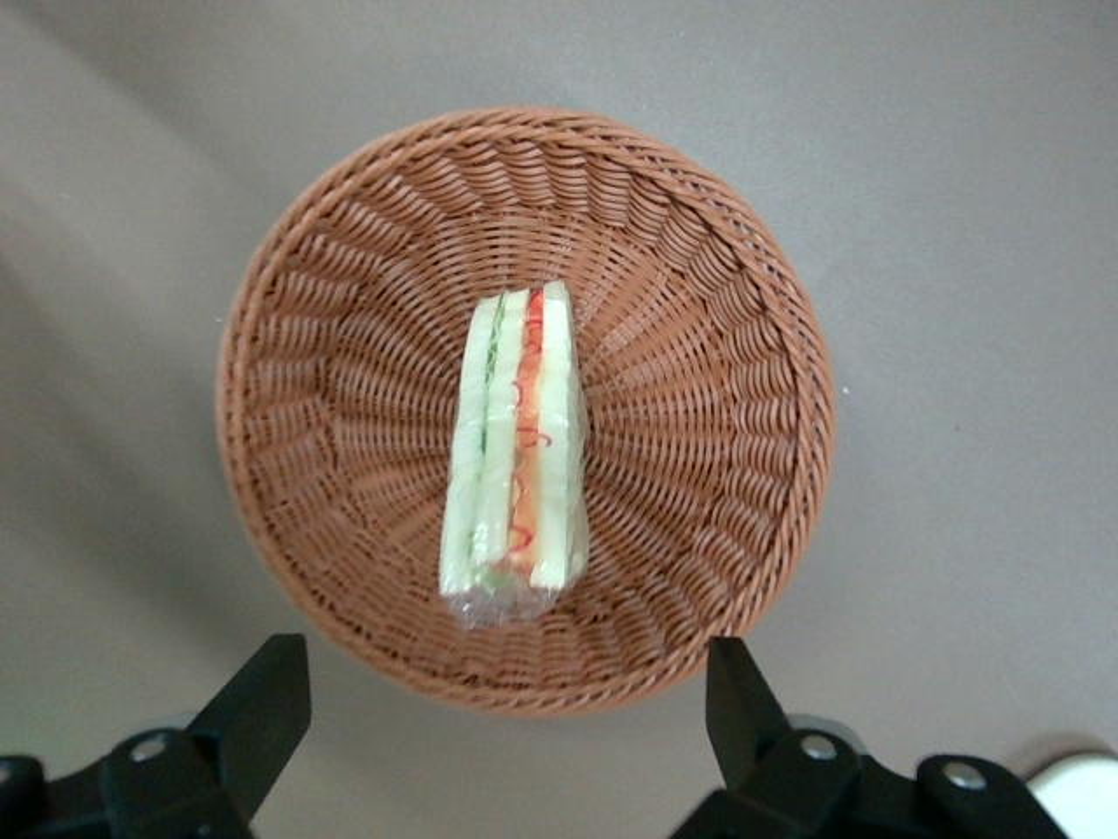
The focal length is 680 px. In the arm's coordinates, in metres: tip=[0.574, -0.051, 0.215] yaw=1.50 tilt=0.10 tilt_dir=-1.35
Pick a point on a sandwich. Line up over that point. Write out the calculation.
Sandwich: pixel (514, 458)
Spot straight below the gripper: (556, 512)
Gap right in the image ≈ -0.018 m
Gap up in the image ≈ 0.018 m
Image right, in the arm's axes = (cos(yaw), sin(yaw)) = (cos(1.50), sin(1.50)) = (0.071, 0.997)
Image up, in the arm's axes = (-sin(yaw), cos(yaw)) = (-0.997, 0.071)
Move = gap right × image right + gap up × image up = -0.018 × (0.071, 0.997) + 0.018 × (-0.997, 0.071) = (-0.019, -0.017) m
New position = tip + move = (0.574, -0.051) + (-0.019, -0.017) = (0.555, -0.068) m
Distance to move = √((-0.019)² + (-0.017)²) = 0.025 m
Already lined up (within 0.02 m)? 0.025 ≥ 0.02, so no
